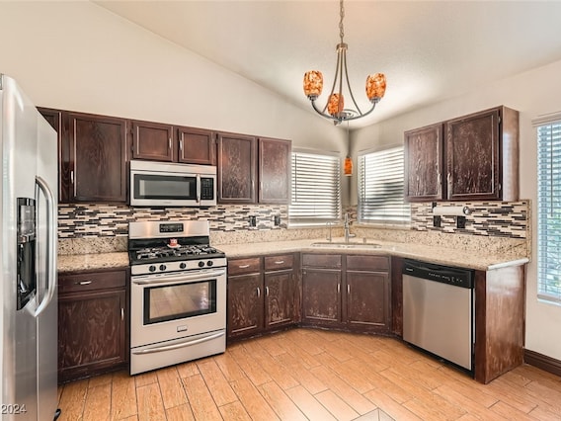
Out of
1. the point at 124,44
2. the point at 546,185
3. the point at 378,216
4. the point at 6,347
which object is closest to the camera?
the point at 6,347

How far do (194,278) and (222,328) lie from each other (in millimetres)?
587

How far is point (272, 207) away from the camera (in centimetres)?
399

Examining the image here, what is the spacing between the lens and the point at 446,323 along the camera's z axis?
259 centimetres

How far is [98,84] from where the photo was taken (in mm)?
2987

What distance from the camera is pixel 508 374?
248 centimetres

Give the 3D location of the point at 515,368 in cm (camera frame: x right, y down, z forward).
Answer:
(206, 138, 257)

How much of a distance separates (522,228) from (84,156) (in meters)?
3.97

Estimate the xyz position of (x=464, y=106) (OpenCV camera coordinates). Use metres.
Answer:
(1.96, -1.11, 3.14)

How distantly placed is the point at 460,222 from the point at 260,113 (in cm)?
270

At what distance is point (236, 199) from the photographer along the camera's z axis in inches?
133

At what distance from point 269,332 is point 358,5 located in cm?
312

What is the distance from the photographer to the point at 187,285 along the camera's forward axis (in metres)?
2.72

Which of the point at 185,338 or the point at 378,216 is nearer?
the point at 185,338

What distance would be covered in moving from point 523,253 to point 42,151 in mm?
3696

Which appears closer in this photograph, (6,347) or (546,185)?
(6,347)

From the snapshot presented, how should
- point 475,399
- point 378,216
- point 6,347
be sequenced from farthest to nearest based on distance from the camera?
point 378,216, point 475,399, point 6,347

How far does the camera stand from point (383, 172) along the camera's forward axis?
411 centimetres

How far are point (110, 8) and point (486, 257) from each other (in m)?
4.33

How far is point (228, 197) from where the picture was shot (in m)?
3.34

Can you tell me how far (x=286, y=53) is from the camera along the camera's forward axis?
3.01 m

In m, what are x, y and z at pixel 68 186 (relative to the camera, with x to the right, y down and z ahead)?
(-1.82, -0.21, 2.61)

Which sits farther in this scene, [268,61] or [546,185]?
[268,61]
